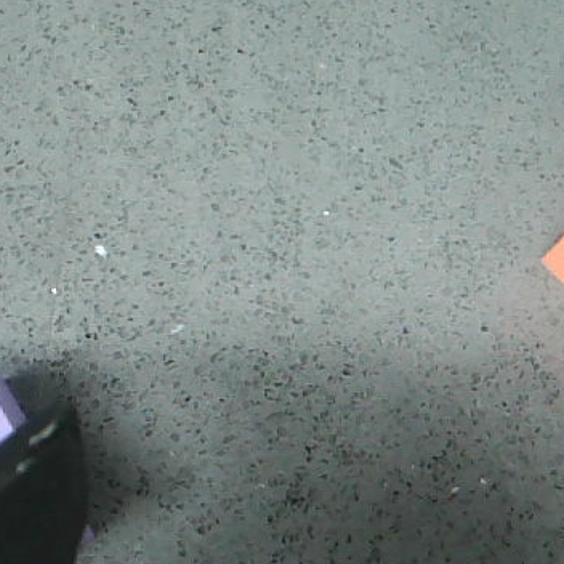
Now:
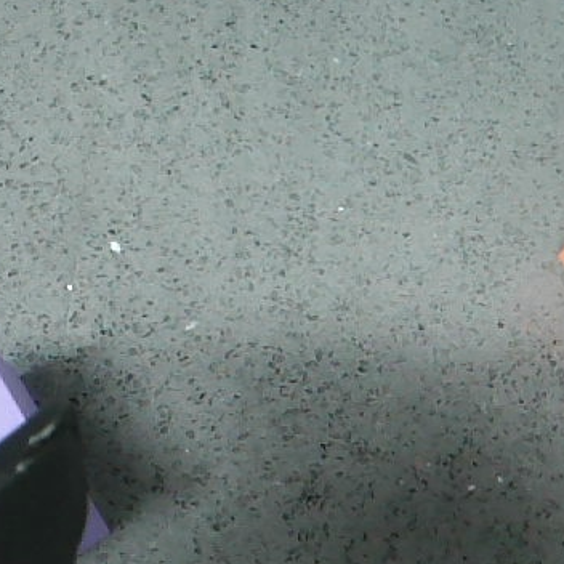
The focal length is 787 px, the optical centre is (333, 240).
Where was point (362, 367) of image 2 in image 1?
[347, 371]
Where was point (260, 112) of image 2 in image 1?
[246, 117]
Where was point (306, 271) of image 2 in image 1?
[292, 275]
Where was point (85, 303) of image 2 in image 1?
[70, 307]
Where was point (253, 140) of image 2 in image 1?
[240, 144]
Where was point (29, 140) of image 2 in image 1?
[15, 144]
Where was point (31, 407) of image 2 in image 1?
[15, 411]
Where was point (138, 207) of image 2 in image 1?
[124, 211]
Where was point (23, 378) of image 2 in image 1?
[8, 382]
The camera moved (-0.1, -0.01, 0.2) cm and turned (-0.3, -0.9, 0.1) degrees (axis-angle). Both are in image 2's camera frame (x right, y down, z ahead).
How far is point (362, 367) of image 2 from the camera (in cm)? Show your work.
Same point in image 1: (347, 371)
Lens distortion: small
Corrected for the turn = (347, 371) rotated by (0.3, 0.9, -0.1) degrees = (360, 367)
Parallax in x = 360 - 362 = -2 px, too small to triangulate
Depth: about 27.8 cm
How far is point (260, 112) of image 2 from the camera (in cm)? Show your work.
Same point in image 1: (246, 117)
Lens distortion: small
Corrected for the turn = (246, 117) rotated by (0.3, 0.9, -0.1) degrees = (258, 113)
Parallax in x = 258 - 260 = -2 px, too small to triangulate
Depth: about 31.1 cm
